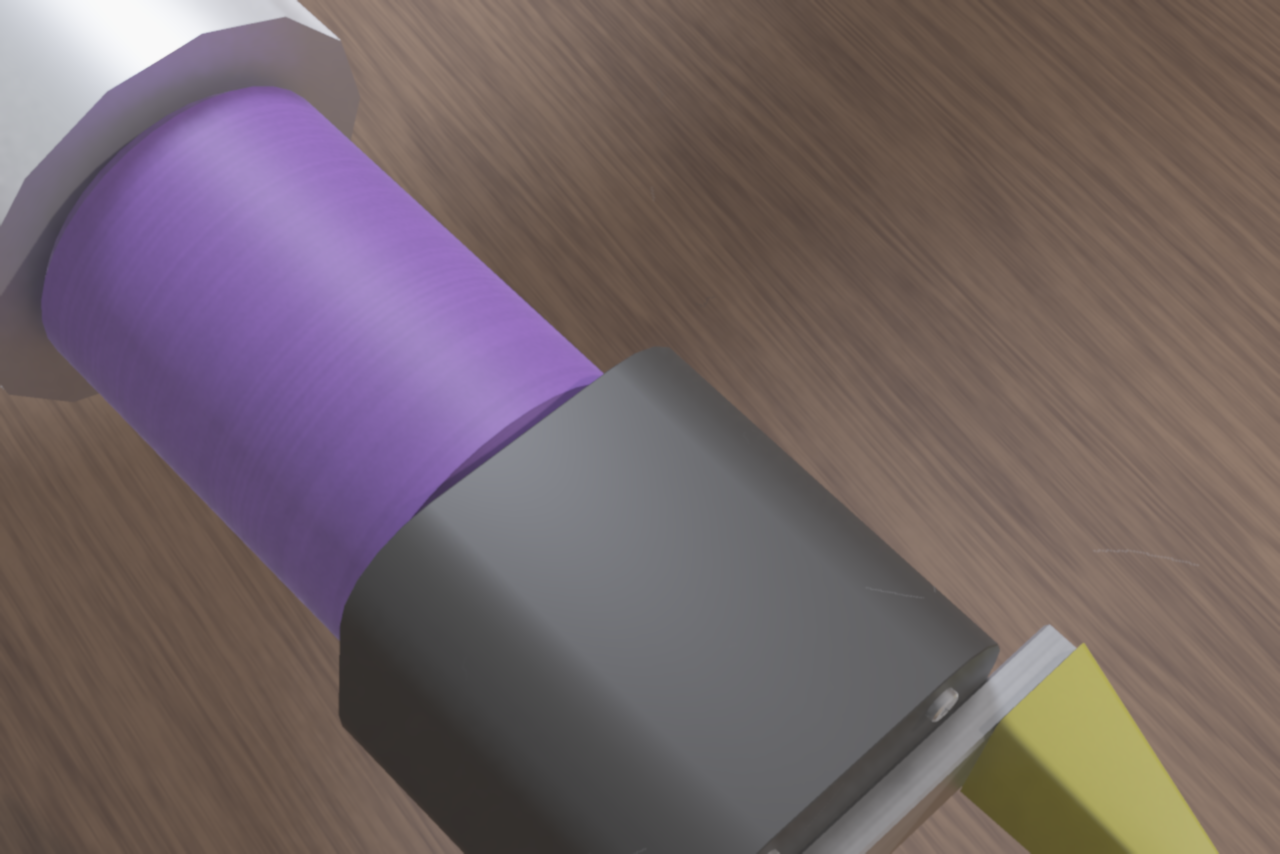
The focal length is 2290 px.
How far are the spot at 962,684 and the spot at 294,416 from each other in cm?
9.8 cm.

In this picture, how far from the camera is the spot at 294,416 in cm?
31.6 cm.

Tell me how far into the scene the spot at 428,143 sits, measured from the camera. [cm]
52.1 cm.

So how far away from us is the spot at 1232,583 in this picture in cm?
45.6 cm.

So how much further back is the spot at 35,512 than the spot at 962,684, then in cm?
15.6 cm.

